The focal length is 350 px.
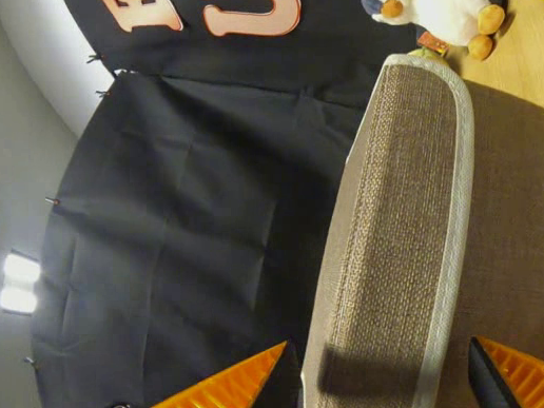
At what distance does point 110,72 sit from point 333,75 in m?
1.048

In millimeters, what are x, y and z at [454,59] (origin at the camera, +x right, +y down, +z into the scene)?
(325, -322, 535)

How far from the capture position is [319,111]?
3.689 ft

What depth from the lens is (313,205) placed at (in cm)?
109.9

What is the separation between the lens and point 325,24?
0.814 m

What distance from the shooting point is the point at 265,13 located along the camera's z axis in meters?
0.824

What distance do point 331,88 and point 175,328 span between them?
1.027 m

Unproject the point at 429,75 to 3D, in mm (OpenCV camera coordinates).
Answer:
(70, -71, 140)

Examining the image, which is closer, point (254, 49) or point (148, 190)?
point (254, 49)

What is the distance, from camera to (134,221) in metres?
1.130

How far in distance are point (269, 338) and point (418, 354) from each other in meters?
0.954

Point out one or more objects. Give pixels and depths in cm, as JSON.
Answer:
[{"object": "penguin plush", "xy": [434, 6], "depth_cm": 37.2}, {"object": "brown woven storage box", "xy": [535, 232], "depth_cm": 14.1}]

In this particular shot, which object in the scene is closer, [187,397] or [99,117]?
[187,397]

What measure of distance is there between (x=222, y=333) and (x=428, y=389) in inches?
38.68

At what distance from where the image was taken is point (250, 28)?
91.1 centimetres

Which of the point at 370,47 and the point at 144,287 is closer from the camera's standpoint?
the point at 370,47

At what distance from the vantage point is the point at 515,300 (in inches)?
5.31

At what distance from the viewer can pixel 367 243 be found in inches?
5.10
